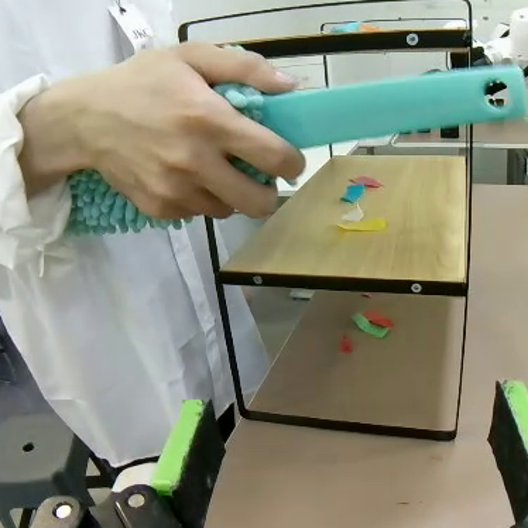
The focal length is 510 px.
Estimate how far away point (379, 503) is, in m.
0.373
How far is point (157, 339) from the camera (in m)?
0.580
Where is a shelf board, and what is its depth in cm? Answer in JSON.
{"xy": [397, 381], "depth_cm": 51.5}
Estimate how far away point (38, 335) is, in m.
0.493
